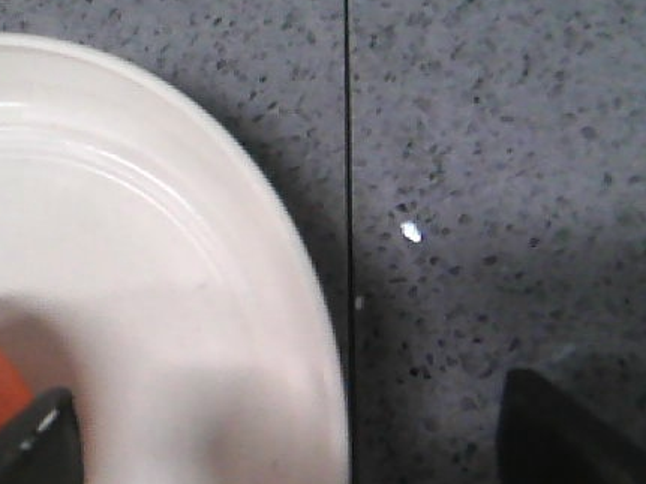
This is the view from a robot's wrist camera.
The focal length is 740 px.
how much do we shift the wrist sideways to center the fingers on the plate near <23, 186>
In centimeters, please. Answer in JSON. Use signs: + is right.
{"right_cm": -6.8}
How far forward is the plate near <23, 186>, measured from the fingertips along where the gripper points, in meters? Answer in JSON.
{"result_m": 0.078}
